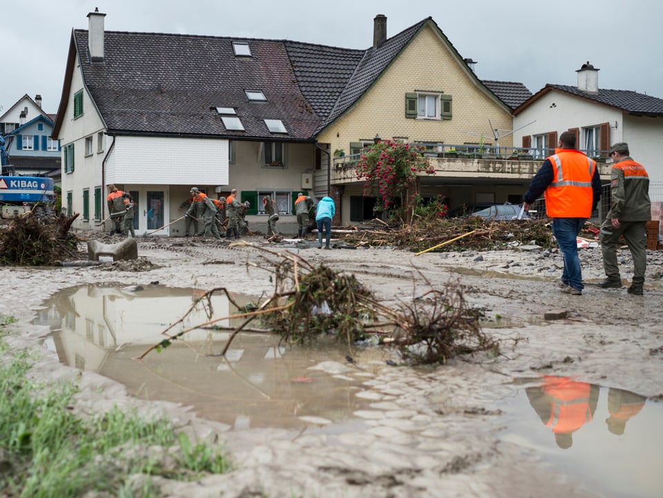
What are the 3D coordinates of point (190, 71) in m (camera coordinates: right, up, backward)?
(-6.77, 8.56, -36.78)

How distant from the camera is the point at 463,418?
169 inches

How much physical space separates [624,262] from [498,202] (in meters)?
22.1

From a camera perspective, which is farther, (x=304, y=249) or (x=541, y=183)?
(x=304, y=249)

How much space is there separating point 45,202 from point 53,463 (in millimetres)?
27737

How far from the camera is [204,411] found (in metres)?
4.38

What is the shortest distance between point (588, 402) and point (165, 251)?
1635 cm

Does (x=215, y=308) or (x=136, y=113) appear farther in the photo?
(x=136, y=113)

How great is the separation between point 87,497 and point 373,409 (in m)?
1.92

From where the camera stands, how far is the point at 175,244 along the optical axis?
2338 centimetres

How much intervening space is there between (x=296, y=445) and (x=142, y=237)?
27.7 meters

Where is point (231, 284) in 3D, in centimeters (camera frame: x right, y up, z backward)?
(-146, -52, -1107)

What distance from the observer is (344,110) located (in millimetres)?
35312

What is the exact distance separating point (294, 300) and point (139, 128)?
27.7m

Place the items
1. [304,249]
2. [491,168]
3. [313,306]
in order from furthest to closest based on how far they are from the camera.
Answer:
[491,168] → [304,249] → [313,306]

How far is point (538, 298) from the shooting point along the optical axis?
31.2ft

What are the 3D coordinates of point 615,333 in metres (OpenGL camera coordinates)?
(2.54, -0.76, -6.82)

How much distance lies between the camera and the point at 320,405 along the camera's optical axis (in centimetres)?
455

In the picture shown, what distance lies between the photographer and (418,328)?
228 inches

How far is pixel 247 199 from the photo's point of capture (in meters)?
35.7

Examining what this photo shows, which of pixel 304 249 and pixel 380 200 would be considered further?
pixel 380 200

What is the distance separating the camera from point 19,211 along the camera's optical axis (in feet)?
98.8

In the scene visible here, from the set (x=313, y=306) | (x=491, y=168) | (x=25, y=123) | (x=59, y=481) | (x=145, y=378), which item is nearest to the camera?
(x=59, y=481)
